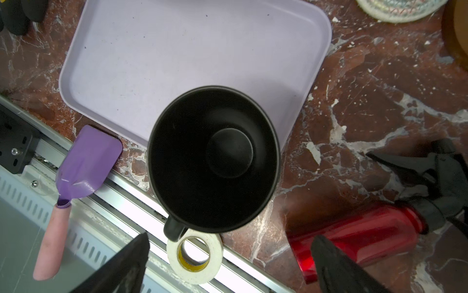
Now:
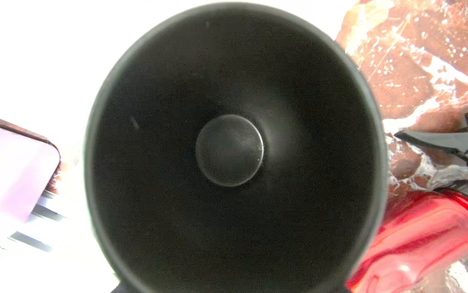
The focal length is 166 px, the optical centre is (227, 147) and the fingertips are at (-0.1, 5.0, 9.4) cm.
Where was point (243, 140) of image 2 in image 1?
[239, 148]
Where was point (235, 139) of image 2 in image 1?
[234, 146]
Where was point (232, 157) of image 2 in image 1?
[230, 158]
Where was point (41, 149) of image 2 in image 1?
[113, 141]
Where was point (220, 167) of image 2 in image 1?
[221, 164]
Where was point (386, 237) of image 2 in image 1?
[340, 230]
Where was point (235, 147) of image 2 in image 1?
[232, 152]
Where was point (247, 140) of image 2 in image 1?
[244, 147]
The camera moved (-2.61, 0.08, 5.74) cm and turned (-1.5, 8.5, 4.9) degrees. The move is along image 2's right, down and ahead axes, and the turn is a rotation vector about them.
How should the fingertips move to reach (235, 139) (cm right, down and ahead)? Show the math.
Same point in image 1: (234, 146)
Lens distortion: small
With the camera's turn undone = (234, 146) rotated by (1.5, -8.5, -4.9) degrees = (209, 142)
Disparity in x = 209 − 235 = -26 px
Pixels from centre = 209 − 227 = -18 px
Depth = (focal length × move right − pixels from centre × move ahead) / disparity = (166 × (-2.61) − (-18) × 5.74) / (-26) = (-433.26 − (-103.32)) / (-26) = -329.94 / (-26) = 12.7 cm
Right of the camera = (x − centre x) × depth / focal length = (235 − 227) × 12.7 / 166 = 0.6 cm
Down from the camera = (y − centre y) × depth / focal length = (139 − 147) × 12.7 / 166 = -0.6 cm
From the fingertips = (right, down, depth) − fingertips = (0.6, -0.6, 12.7) − (-0.1, 5.0, 9.4) = (0.7, -5.6, 3.3) cm
Between the fingers? no
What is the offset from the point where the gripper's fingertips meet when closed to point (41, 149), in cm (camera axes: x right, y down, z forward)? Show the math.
Same point in image 1: (113, 141)
Lens distortion: small
With the camera's turn undone = (113, 141) rotated by (1.5, -8.5, -4.9) degrees = (72, 148)
Disparity in x = 72 − 41 = 31 px
Pixels from centre = 72 − 227 = -155 px
Depth = (focal length × move right − pixels from centre × move ahead) / disparity = (166 × (-2.61) − (-155) × 5.74) / 31 = (-433.26 − (-889.7)) / 31 = 456.44 / 31 = 14.7 cm
Right of the camera ≈ -16.6 cm
Down from the camera ≈ 0.1 cm
From the fingertips = (right, down, depth) − fingertips = (-16.6, 0.1, 14.7) − (-0.1, 5.0, 9.4) = (-16.5, -4.9, 5.3) cm
Between the fingers? no
